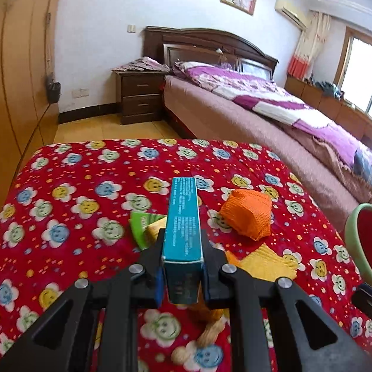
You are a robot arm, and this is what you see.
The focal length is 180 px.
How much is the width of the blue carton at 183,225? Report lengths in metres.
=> about 0.019 metres
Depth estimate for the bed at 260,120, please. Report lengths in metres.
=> about 0.918 metres
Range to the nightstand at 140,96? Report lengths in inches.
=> about 57.6 inches
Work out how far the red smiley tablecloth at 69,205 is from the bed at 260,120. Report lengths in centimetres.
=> about 100.4 centimetres
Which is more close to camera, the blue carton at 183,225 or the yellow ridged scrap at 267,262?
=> the blue carton
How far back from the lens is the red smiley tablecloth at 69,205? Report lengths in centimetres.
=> about 21.7 centimetres
